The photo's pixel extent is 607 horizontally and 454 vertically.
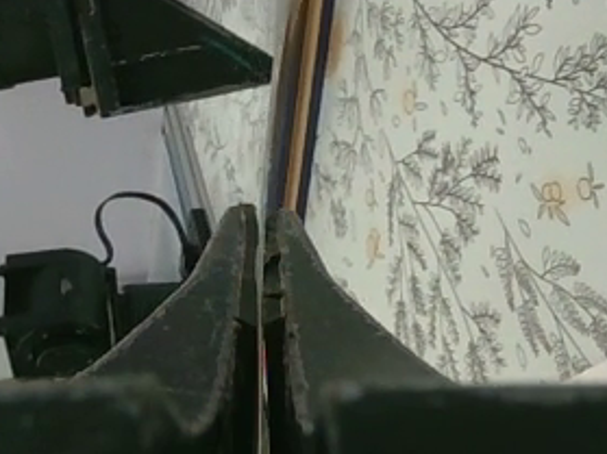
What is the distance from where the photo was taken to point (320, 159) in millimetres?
414

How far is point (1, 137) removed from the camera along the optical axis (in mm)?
858

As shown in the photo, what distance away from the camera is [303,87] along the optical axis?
0.419 metres

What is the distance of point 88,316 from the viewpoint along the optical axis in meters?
0.562

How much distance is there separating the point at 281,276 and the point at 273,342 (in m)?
0.020

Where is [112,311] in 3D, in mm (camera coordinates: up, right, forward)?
(-58, -132, 593)

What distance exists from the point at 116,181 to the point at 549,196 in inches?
29.19

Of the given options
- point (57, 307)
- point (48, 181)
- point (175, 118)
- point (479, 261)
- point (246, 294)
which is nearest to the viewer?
point (246, 294)

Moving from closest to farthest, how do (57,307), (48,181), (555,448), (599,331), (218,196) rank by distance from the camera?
1. (555,448)
2. (599,331)
3. (57,307)
4. (218,196)
5. (48,181)

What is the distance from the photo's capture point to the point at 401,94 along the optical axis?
1.056ft

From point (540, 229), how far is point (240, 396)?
0.179 m

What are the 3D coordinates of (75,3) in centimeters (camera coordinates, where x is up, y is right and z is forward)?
(10.4, -10.6, 38.4)

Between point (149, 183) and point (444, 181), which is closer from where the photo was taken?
point (444, 181)

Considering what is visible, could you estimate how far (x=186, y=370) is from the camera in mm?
83

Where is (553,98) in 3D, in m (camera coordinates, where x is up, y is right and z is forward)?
(0.035, 0.067, 0.230)

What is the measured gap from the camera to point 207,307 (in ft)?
0.328

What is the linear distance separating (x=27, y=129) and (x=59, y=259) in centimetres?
31.2

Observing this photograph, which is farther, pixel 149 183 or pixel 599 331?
pixel 149 183

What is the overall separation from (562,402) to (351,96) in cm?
34.3

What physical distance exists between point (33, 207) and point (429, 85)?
70.6 cm

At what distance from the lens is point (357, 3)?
362mm

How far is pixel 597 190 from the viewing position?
21.5 cm

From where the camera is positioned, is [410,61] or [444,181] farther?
[410,61]
